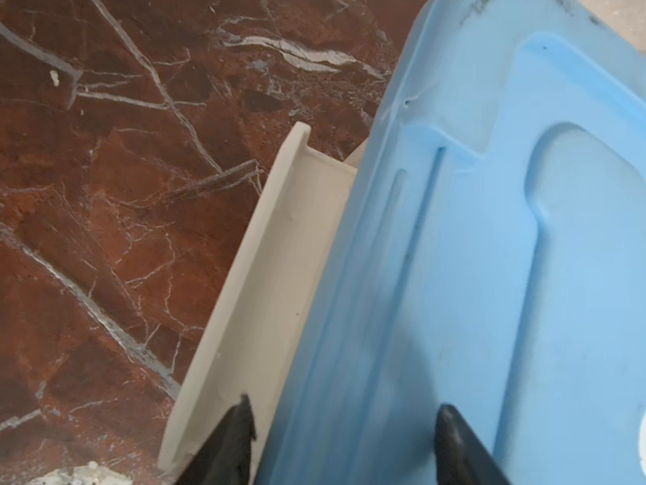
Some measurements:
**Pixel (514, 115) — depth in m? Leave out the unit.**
0.127

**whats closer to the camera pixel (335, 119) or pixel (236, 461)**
pixel (236, 461)

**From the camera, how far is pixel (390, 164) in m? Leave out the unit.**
0.107

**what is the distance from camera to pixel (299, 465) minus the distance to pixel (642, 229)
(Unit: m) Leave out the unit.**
-0.053

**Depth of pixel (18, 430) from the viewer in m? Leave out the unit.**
0.222

